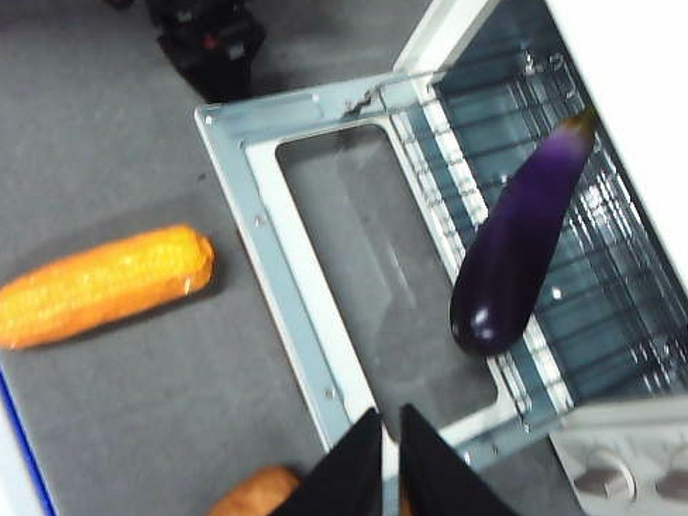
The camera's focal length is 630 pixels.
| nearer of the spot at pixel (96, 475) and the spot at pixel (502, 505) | spot at pixel (502, 505) |
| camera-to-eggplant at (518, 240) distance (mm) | 375 |
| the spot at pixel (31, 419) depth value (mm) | 387 |
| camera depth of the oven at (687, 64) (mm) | 332 |
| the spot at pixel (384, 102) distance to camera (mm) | 480 |
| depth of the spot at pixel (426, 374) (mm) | 466 |
